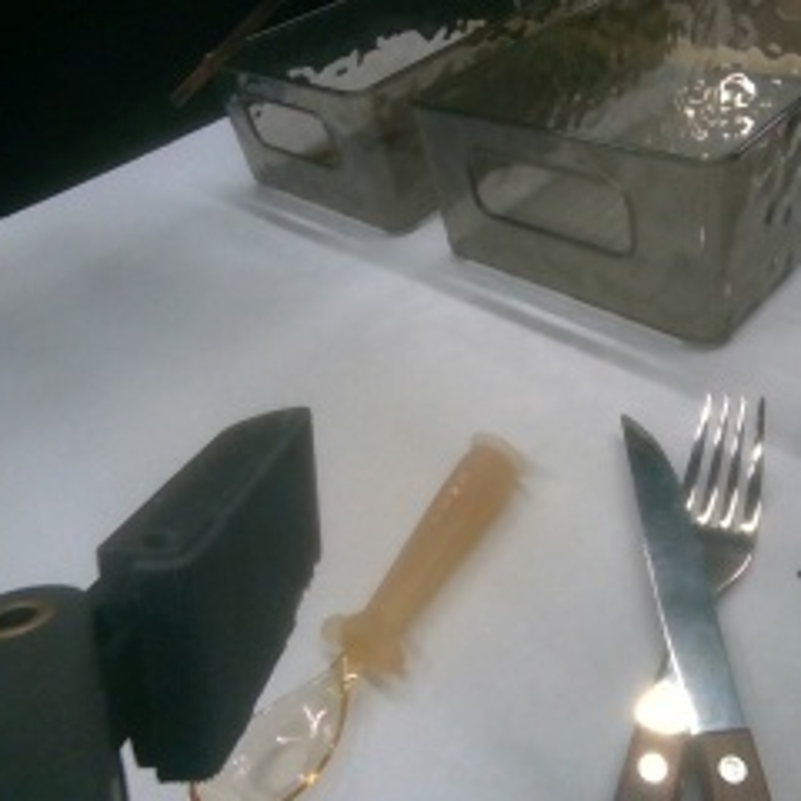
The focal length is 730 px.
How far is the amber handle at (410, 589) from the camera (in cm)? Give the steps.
Physical span ~ 8.2 cm
Edges: (351, 663), (516, 457)
Span in the image = sqrt((516 - 351)**2 + (663 - 457)**2) = 264 px
Distance = focal length * physical span / span in the image = 730 * 8.2 / 264 = 22.7 cm
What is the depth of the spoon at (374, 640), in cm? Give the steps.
Physical span ~ 2.0 cm
Edges: (347, 618), (401, 662)
Span in the image = sqrt((401 - 347)**2 + (662 - 618)**2) = 70 px
Distance = focal length * physical span / span in the image = 730 * 2.0 / 70 = 20.9 cm
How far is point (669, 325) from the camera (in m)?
0.280
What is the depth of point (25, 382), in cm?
34.0
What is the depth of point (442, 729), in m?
0.187
